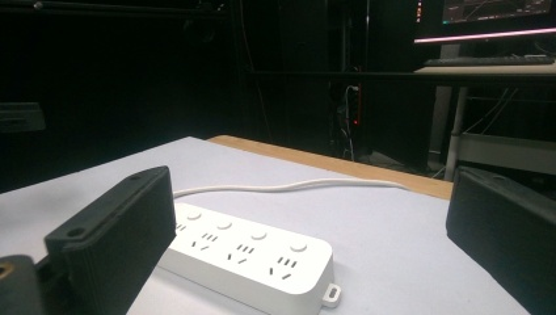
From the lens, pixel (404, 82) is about 102.4 cm away.
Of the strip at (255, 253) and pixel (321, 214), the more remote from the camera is pixel (321, 214).
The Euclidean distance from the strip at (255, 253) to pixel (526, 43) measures 165.0 cm.
